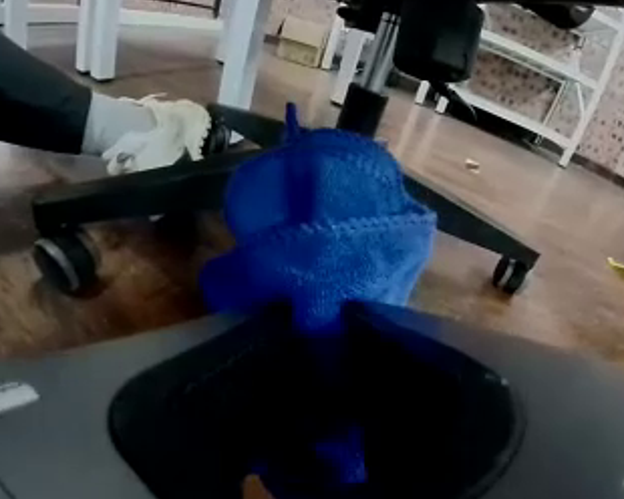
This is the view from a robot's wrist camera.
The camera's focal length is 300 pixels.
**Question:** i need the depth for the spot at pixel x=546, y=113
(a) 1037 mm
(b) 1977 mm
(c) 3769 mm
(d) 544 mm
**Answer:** b

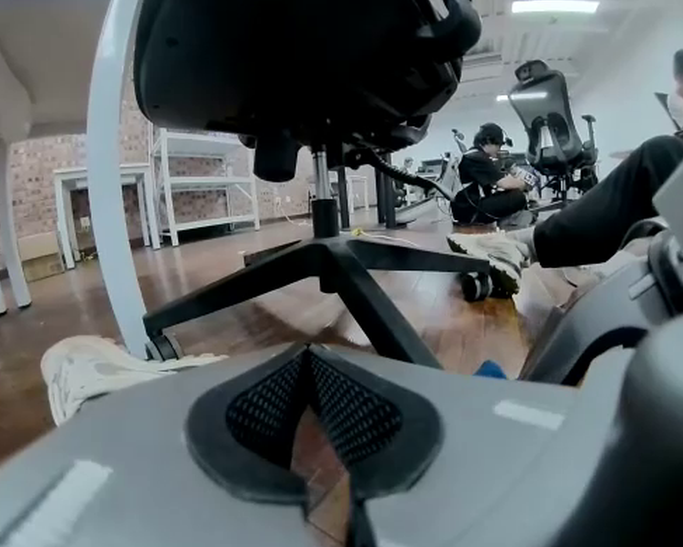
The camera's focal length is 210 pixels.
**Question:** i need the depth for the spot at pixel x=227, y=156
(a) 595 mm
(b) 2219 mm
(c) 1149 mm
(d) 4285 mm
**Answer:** b

